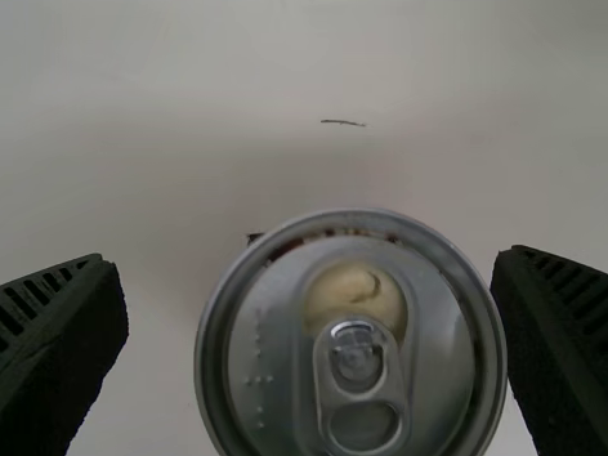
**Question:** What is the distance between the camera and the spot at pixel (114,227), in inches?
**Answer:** 9.4 inches.

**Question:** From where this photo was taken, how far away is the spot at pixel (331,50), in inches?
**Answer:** 10.3 inches.

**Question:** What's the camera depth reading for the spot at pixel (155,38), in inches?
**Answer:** 10.2 inches.

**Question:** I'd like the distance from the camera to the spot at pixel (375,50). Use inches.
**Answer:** 10.3 inches.

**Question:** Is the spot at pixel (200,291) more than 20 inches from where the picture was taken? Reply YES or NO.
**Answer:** NO.

